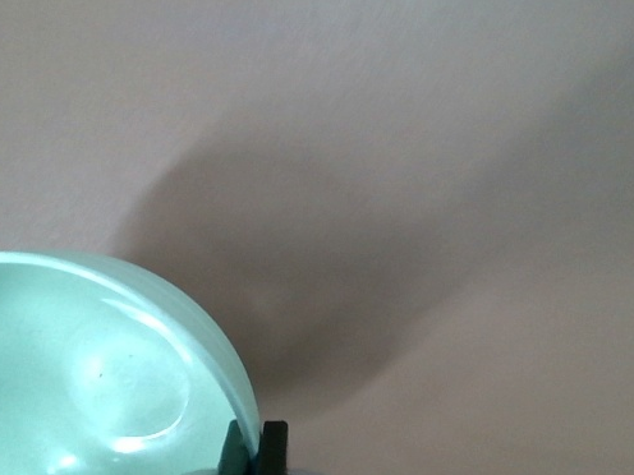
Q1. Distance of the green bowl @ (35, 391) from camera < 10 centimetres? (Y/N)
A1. N.

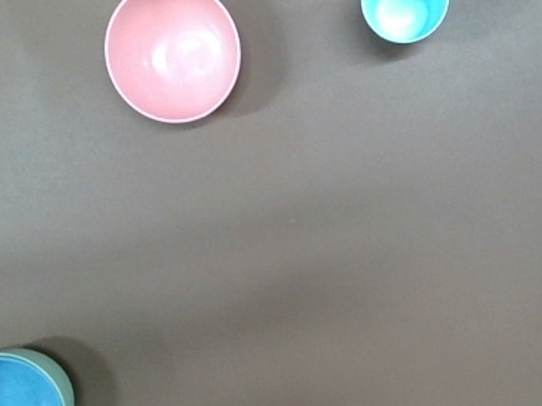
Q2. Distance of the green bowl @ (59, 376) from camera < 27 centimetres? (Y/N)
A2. N.

